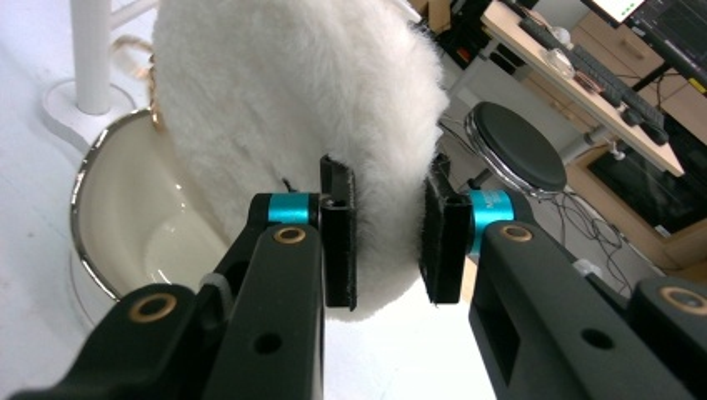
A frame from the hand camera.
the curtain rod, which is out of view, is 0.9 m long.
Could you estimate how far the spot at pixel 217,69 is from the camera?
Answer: 12.9 centimetres
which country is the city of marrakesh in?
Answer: morocco
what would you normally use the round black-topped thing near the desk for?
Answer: sitting on
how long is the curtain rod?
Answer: the curtain rod is 0.9 m long.
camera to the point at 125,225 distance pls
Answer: 19.9 centimetres
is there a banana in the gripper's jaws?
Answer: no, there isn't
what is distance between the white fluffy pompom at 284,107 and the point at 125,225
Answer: 14.0 centimetres
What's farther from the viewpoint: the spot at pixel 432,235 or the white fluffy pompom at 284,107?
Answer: the white fluffy pompom at 284,107
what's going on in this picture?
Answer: a black gripper is holding something white and fluffy next to a cream container with a shiny rim, with a desk and a round stool in the background.
